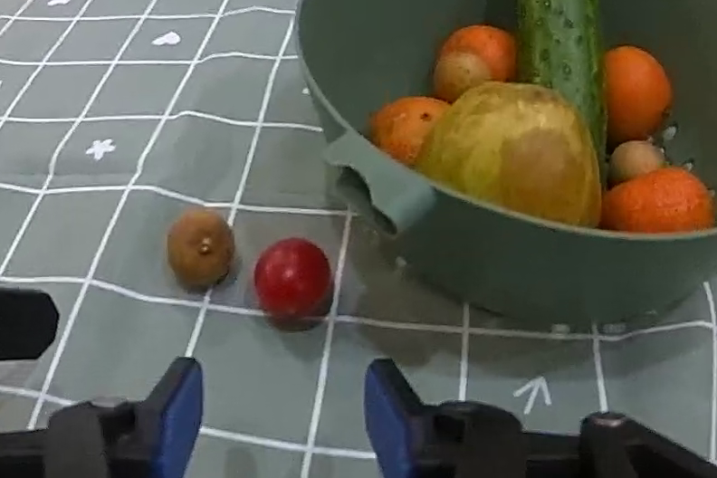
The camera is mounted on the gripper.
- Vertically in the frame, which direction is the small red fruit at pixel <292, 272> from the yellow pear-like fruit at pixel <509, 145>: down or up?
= down
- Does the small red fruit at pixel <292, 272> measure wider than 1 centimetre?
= yes
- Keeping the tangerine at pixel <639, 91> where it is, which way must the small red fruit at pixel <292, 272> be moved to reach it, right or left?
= right
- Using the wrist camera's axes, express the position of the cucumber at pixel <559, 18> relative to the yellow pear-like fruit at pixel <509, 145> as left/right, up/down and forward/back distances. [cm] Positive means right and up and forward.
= 4.5, 5.9, 6.2
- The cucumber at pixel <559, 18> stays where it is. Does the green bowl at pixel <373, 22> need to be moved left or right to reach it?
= right
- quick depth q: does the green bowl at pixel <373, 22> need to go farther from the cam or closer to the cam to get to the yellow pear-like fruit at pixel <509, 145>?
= closer
